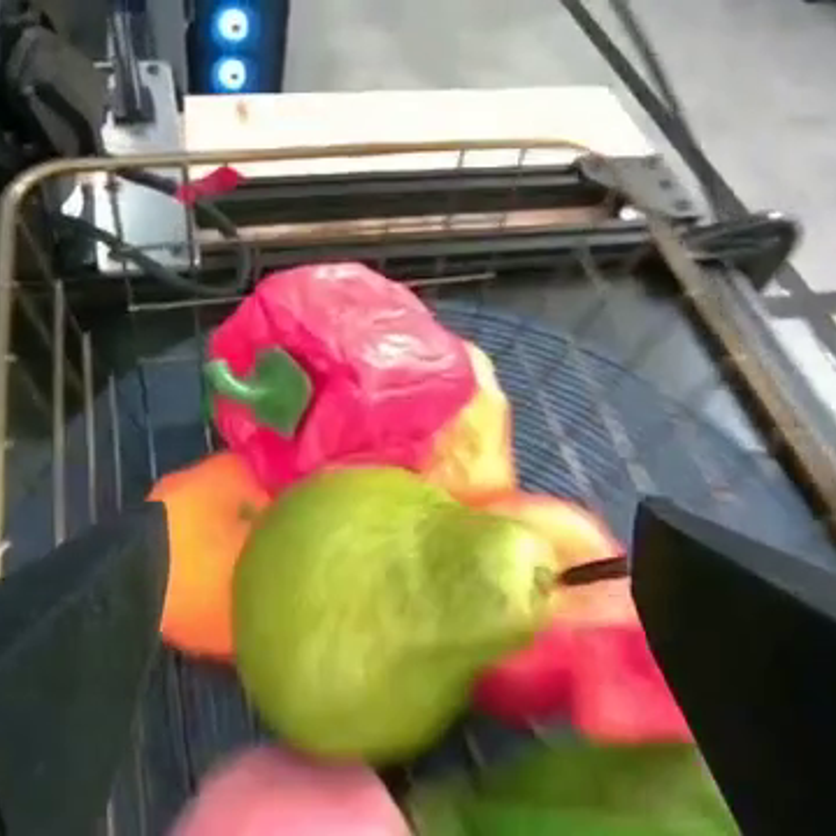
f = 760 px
**Using depth, how far is the red pepper at (349, 370) from the orange fruit at (205, 558) in millimeters? Answer in JSON.**
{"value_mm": 73}

**When you look at this picture and think about how far things are from the camera, which would you say is nearer, the green pear at (384, 607) or the orange fruit at (205, 558)? Answer in JSON.**
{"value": "green pear"}

**Hey, how wide's the green pear at (384, 607) in millimeters? Answer in JSON.**
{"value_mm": 63}

**Depth of the red pepper at (349, 370) from the viewer in millimeters? Answer in JSON.**
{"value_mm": 195}

